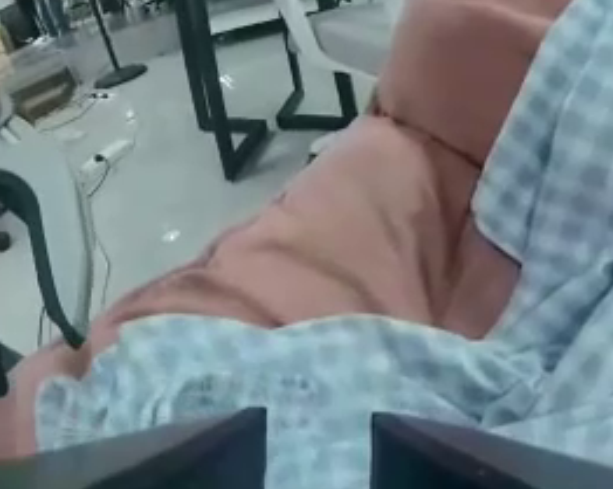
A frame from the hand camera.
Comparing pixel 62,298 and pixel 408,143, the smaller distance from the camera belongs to pixel 62,298.
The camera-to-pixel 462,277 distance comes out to 23.5 cm.
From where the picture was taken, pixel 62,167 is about 15.6 cm away.
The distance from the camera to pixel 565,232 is 17.3 cm.
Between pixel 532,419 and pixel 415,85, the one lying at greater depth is pixel 415,85.
